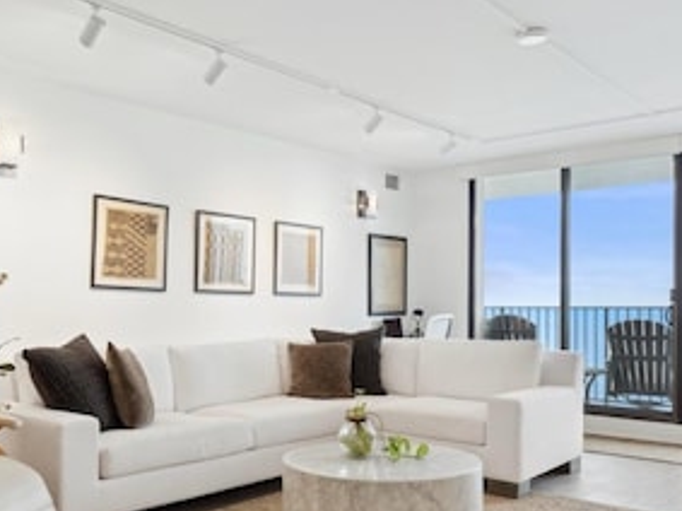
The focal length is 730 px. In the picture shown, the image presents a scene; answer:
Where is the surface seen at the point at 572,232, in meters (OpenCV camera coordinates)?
(2.06, -0.18, 6.84)

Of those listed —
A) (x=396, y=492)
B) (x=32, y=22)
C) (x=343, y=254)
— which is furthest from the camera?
(x=343, y=254)

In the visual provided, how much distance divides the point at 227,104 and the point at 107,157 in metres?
0.91

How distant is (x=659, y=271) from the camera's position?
6469 millimetres

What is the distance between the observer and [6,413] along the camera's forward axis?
10.9ft

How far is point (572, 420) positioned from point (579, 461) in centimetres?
34

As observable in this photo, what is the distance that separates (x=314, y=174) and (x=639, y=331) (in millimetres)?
3062

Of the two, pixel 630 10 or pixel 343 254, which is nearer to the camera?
pixel 630 10

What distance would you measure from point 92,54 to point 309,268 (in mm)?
2773

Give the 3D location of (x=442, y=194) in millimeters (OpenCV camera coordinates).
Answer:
(991, -590, 7557)

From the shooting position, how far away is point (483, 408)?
4618mm

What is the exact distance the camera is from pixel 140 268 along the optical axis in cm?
491

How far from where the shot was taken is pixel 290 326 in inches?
241

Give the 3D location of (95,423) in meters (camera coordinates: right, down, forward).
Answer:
(-1.15, 0.78, 3.25)

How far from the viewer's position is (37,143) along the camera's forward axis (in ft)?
14.4

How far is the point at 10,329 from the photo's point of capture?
4152mm

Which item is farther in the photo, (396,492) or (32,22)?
(32,22)

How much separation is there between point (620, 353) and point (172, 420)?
4.13 metres

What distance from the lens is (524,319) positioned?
22.6 ft

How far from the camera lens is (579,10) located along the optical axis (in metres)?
3.65

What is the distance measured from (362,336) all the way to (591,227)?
2.68m

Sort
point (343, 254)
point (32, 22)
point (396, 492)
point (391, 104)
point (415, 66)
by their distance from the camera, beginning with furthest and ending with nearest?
point (343, 254), point (391, 104), point (415, 66), point (32, 22), point (396, 492)

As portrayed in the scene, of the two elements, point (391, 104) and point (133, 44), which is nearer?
point (133, 44)
